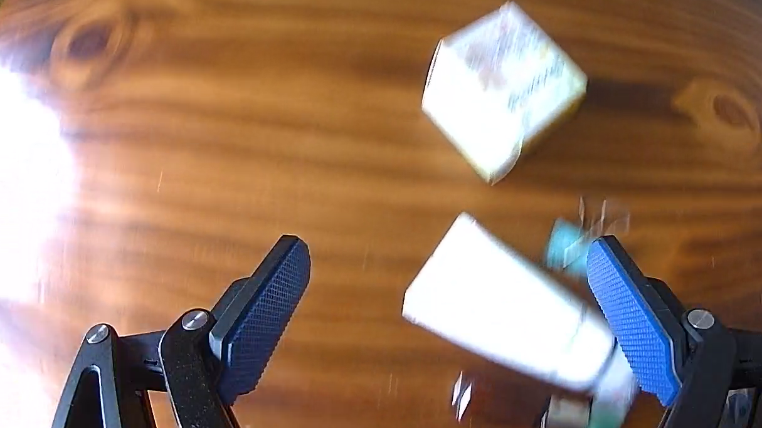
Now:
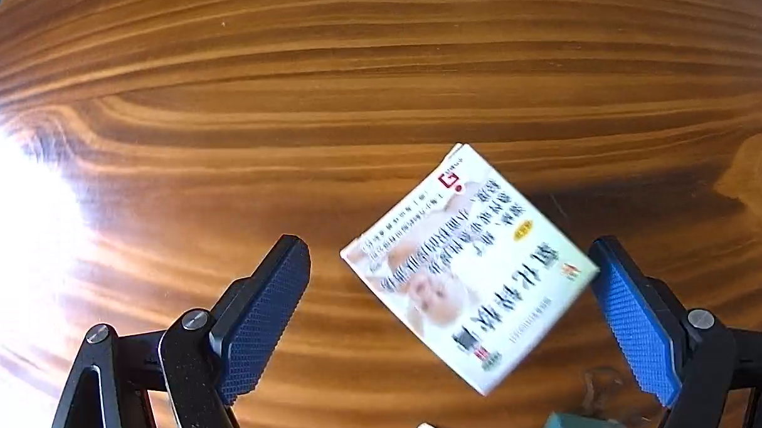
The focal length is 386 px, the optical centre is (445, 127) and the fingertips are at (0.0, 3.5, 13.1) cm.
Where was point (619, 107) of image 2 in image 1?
[602, 36]
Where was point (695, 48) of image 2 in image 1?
[665, 13]
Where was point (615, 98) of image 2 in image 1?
[600, 30]
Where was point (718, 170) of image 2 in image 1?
[673, 90]
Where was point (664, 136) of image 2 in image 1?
[633, 60]
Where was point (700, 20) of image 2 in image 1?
out of view
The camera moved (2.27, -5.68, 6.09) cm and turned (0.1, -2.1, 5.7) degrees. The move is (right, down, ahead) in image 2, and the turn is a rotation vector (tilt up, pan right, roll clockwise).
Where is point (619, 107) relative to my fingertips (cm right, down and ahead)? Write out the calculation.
In image 1: (602, 36)
Lens distortion: too large to triangulate
Depth by eye ~ 15.3 cm
Right of the camera ~ 7.5 cm
Down from the camera ~ -0.9 cm
From the fingertips = (right, down, depth) - fingertips = (7.5, -0.9, 15.3) - (0.0, 3.5, 13.1) = (7.5, -4.4, 2.2) cm
Would closing now pinch that exact spot? no
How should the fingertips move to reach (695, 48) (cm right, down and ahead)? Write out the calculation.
In image 1: (665, 13)
Lens distortion: too large to triangulate
Depth by eye ~ 17.4 cm
Right of the camera ~ 13.5 cm
Down from the camera ~ -4.3 cm
From the fingertips = (right, down, depth) - fingertips = (13.5, -4.3, 17.4) - (0.0, 3.5, 13.1) = (13.5, -7.8, 4.3) cm
Would closing now pinch that exact spot? no
